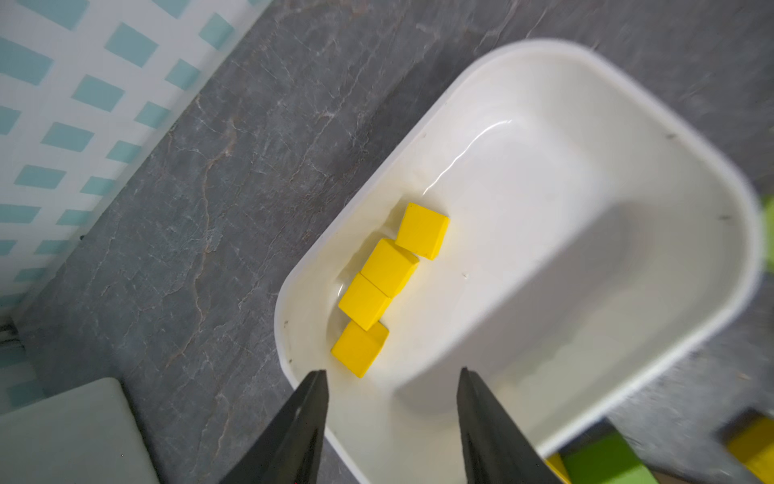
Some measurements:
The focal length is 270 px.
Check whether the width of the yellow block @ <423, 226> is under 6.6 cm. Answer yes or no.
Yes
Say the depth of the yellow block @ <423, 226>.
18.7 cm
